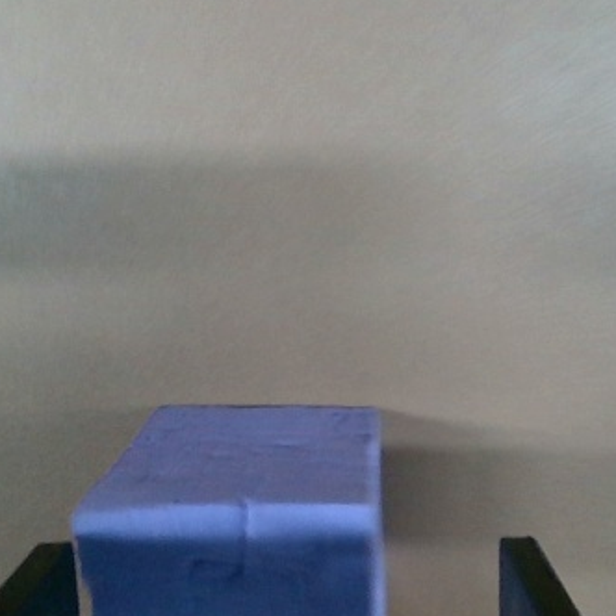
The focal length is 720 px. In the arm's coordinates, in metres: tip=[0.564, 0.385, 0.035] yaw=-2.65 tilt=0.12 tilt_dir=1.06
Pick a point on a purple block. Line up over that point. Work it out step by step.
Purple block: pixel (238, 583)
Spot straight below the gripper: (291, 548)
Offset right in the image ≈ -0.006 m
Offset up in the image ≈ 0.008 m (measured in the arm's xy plane; from this camera angle, the point appears below the landing spot)
Image right, in the arm's axes = (cos(yaw), sin(yaw)) = (cos(-2.65), sin(-2.65)) = (-0.882, -0.472)
Image up, in the arm's axes = (-sin(yaw), cos(yaw)) = (0.472, -0.882)
Move = offset right × image right + offset up × image up = -0.006 × (-0.882, -0.472) + 0.008 × (0.472, -0.882) = (0.009, -0.004) m
Goal = tip + move = (0.564, 0.385) + (0.009, -0.004) = (0.573, 0.381) m
Distance to move = √(0.009² + (-0.004)²) = 0.010 m
Already lined up (within 0.02 m)? 0.010 < 0.02, so yes
